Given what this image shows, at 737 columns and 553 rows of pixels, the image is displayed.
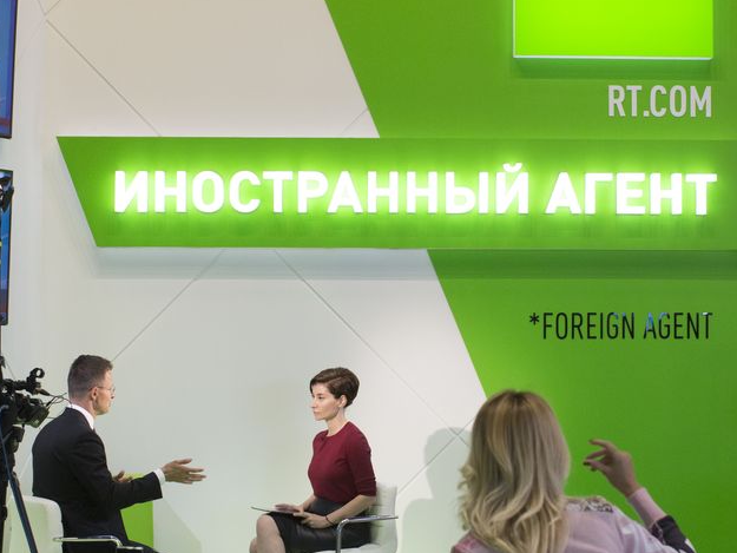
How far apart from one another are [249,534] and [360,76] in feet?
6.77

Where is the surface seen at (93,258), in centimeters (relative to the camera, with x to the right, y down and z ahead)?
(-120, -8, 607)

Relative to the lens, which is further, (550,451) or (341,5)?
(341,5)

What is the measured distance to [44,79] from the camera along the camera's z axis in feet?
20.0

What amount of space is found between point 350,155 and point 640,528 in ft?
11.7

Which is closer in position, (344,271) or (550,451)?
(550,451)

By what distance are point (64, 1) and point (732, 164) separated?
9.94ft

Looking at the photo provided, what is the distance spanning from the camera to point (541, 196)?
19.3 ft

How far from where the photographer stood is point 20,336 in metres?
6.00

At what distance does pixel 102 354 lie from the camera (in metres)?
6.09

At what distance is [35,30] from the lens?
238 inches

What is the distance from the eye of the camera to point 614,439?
5971 millimetres

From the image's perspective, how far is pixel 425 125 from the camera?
6010mm

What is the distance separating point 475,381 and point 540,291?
0.48 m

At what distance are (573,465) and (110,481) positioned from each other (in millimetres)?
1920

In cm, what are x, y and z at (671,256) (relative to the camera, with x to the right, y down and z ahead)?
(132, -9, 593)

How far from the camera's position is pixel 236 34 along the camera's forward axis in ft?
19.8

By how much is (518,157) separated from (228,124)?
4.21 ft

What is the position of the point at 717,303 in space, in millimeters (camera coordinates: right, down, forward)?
(1527, 119, 5932)

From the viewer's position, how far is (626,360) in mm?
5945
